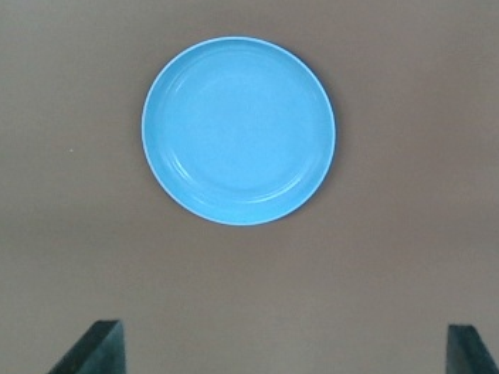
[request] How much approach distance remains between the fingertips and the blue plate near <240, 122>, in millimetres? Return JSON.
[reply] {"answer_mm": 428}
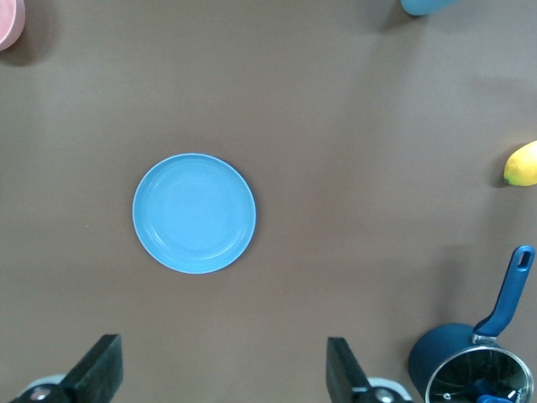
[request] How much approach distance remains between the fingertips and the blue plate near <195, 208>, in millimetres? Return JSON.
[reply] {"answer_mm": 428}
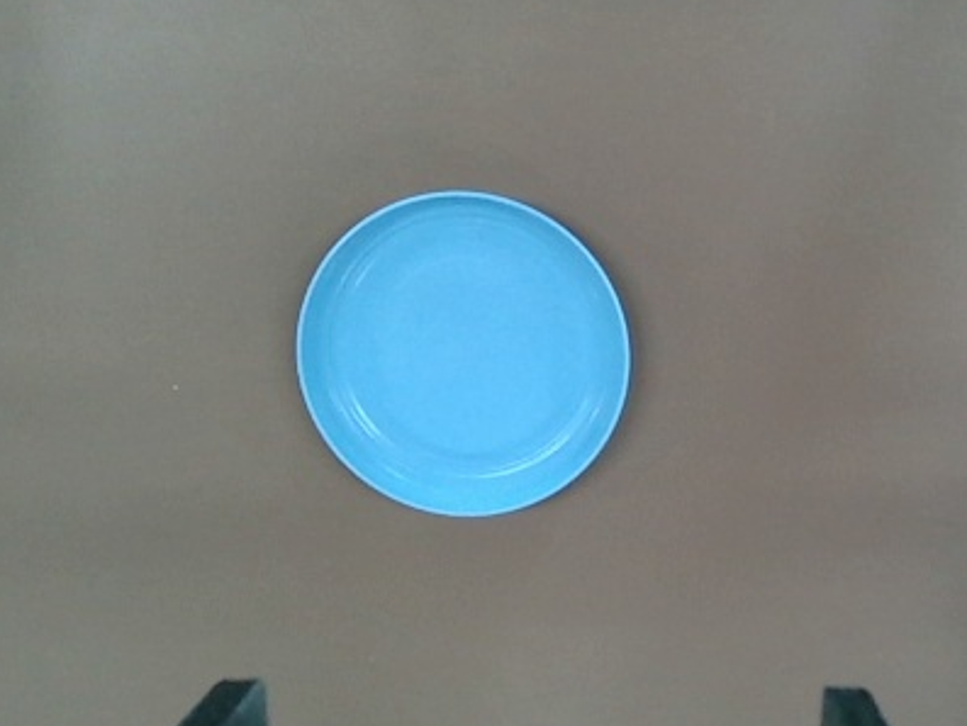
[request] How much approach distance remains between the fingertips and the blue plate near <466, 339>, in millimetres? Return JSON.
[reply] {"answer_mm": 428}
